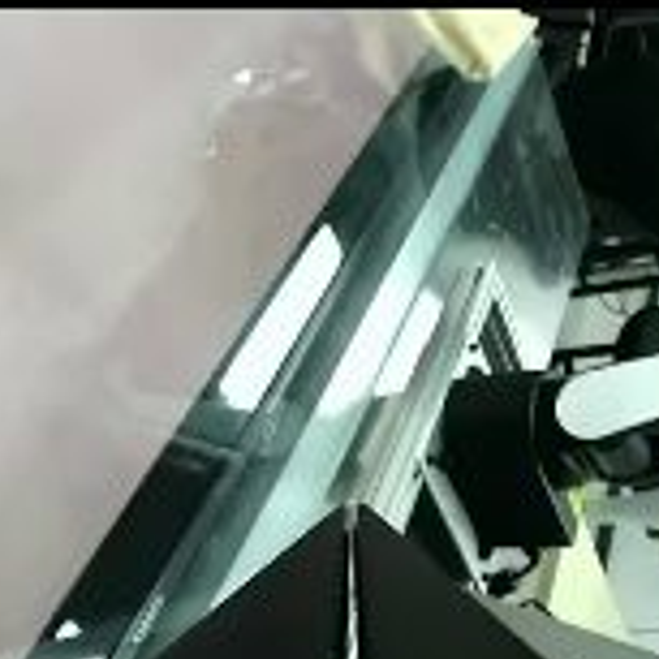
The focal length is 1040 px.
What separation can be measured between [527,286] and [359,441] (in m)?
0.386

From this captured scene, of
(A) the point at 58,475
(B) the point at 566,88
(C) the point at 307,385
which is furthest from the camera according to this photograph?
(B) the point at 566,88

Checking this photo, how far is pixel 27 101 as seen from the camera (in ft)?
1.516

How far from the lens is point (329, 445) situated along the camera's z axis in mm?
648

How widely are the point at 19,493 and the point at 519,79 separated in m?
0.759

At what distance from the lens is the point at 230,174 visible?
597 millimetres

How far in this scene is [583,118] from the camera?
5.400 feet

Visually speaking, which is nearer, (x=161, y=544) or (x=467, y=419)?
(x=161, y=544)

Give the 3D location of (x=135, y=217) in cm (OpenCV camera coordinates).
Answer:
(-9.6, -5.6, 52.0)

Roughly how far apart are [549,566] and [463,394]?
0.742 ft

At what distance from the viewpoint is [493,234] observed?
0.945 metres

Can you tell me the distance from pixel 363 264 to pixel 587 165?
1042 mm

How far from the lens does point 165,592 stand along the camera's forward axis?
51.6 centimetres

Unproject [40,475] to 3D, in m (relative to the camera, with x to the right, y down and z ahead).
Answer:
(-0.126, 0.064, 0.450)

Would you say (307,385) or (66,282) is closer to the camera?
(66,282)

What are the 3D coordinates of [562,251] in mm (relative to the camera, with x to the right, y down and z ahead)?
(251, -84, 1121)

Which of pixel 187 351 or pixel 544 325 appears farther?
pixel 544 325

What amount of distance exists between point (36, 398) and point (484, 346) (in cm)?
50.2

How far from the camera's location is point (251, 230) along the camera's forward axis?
0.613m

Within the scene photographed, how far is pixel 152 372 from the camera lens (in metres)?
0.522

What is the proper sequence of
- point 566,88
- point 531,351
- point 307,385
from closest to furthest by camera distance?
point 307,385 < point 531,351 < point 566,88

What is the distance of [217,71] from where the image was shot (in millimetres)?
594

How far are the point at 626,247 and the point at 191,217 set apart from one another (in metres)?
1.537
